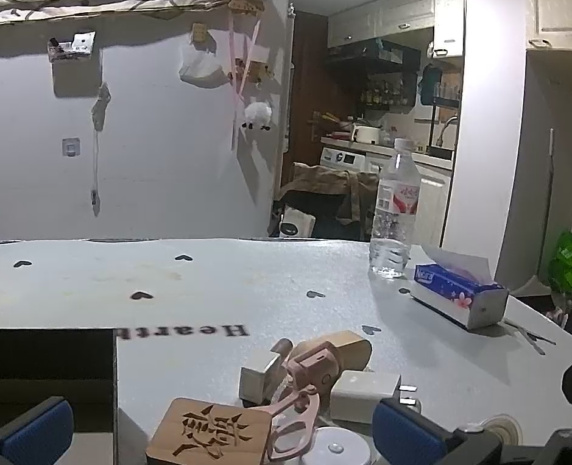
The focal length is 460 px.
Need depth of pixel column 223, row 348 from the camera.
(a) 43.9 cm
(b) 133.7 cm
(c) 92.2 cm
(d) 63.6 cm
a
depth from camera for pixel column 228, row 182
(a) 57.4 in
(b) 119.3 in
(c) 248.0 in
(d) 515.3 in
a
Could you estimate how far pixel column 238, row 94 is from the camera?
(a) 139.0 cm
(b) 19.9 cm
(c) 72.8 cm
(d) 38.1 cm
a
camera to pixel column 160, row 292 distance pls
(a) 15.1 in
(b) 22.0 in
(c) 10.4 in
b
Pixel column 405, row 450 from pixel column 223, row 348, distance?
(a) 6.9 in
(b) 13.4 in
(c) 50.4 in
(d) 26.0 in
b
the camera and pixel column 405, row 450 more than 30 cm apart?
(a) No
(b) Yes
a
